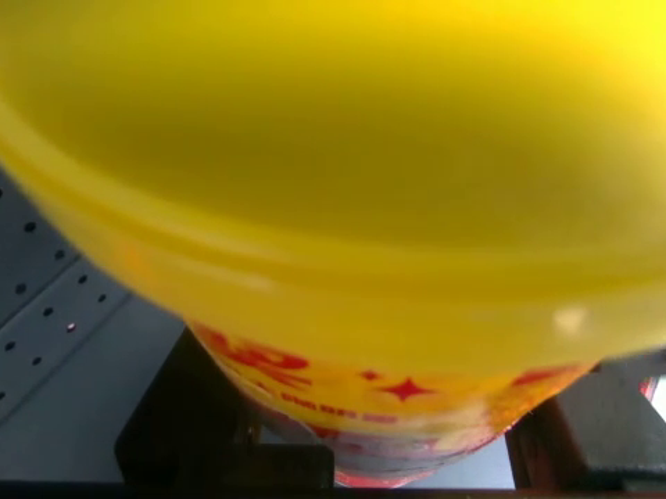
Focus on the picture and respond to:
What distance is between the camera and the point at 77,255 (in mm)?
257

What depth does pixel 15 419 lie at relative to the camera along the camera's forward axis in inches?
10.27

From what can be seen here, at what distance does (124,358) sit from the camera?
0.282m

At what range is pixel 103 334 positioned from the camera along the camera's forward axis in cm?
29.0

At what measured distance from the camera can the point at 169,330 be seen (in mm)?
294

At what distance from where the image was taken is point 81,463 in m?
0.251

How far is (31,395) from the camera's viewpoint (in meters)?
0.267
